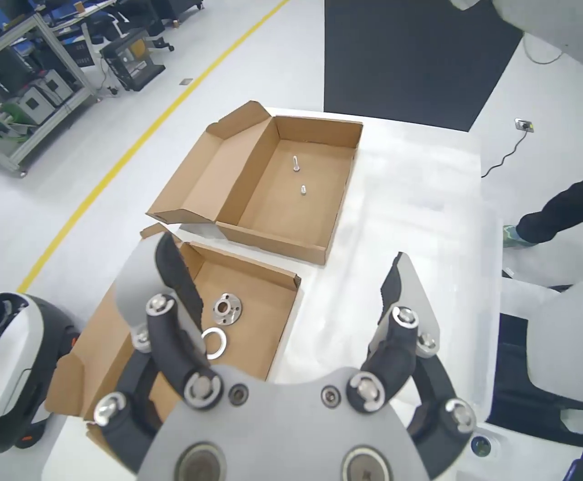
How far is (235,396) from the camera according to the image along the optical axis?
2.37 inches

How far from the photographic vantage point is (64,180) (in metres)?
1.768

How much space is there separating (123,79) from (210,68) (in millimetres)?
965

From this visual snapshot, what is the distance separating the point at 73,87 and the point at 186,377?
3607 millimetres

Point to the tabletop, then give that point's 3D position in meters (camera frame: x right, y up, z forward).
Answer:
(409, 204), at (0.254, 0.080, 0.436)

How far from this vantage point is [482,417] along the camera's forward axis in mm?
272

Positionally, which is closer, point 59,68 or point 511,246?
point 511,246

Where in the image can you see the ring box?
(284, 318)

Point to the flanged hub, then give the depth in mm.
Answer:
(226, 309), 386 mm

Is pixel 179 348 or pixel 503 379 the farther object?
pixel 503 379

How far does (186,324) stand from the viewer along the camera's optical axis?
8.0 centimetres

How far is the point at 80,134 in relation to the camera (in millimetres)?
2059

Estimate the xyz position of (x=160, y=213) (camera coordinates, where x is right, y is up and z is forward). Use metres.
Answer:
(-0.272, 0.067, 0.470)

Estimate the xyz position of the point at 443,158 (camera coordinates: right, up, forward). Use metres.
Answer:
(0.356, 0.192, 0.472)

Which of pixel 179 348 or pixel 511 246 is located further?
pixel 511 246

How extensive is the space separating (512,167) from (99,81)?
399.8cm

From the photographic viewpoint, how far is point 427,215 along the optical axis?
41.7 cm

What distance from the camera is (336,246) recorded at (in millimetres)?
418

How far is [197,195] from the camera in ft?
1.817

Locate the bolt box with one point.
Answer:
(334, 213)

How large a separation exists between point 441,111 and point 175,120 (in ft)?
6.647
